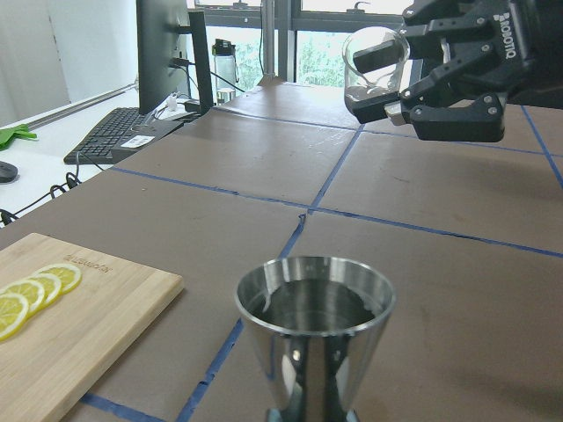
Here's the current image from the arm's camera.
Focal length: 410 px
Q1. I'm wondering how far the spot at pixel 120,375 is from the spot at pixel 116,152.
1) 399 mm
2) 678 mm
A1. 2) 678 mm

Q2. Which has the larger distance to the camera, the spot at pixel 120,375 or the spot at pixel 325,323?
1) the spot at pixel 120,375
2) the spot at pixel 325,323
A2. 1) the spot at pixel 120,375

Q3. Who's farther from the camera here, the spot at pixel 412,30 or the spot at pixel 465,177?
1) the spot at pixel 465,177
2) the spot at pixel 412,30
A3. 1) the spot at pixel 465,177

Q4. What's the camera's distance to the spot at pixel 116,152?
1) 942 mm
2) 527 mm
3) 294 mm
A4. 1) 942 mm

